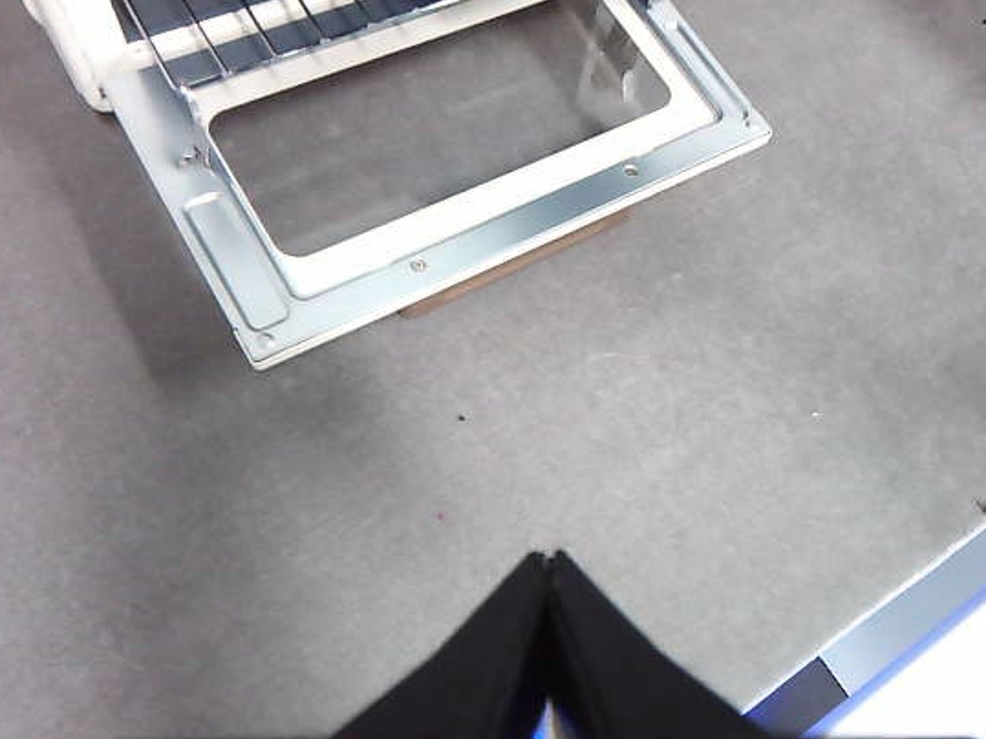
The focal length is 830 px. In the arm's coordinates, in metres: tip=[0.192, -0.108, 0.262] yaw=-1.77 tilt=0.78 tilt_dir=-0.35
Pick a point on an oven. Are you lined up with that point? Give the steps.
Oven: pixel (405, 154)
Where the gripper would land if lowered straight down: (467, 717)
Gap right in the picture ~ -0.042 m
Gap up in the picture ~ 0.285 m
Picture right, in the arm's axes = (cos(yaw), sin(yaw)) = (cos(-1.77), sin(-1.77)) = (-0.198, -0.980)
Picture up, in the arm's axes = (-sin(yaw), cos(yaw)) = (0.980, -0.198)
Move = gap right * picture right + gap up * picture up = -0.042 * (-0.198, -0.980) + 0.285 * (0.980, -0.198) = (0.288, -0.015) m
New position = tip + move = (0.192, -0.108) + (0.288, -0.015) = (0.480, -0.123) m
Length of the move = sqrt(0.288**2 + (-0.015)**2) = 0.288 m
Lined up (within 0.02 m)? 0.288 >= 0.02, so no
